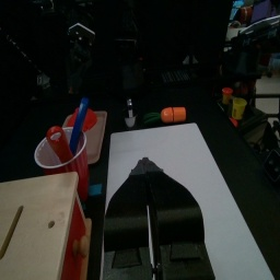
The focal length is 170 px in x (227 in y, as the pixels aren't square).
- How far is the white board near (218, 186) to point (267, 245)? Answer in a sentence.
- The distance from the white board near (218, 186) to point (267, 245) is 109 mm.
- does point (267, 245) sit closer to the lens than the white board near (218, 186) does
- yes
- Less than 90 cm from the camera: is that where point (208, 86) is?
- yes
